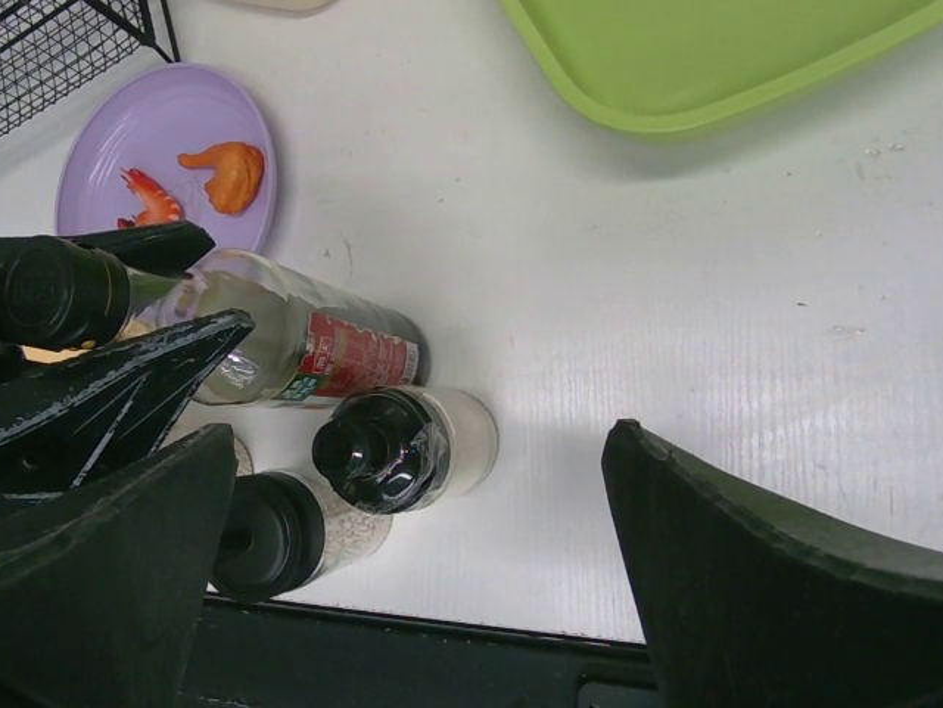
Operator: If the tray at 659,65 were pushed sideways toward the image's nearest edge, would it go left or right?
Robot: Right
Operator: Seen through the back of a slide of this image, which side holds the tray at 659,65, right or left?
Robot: Left
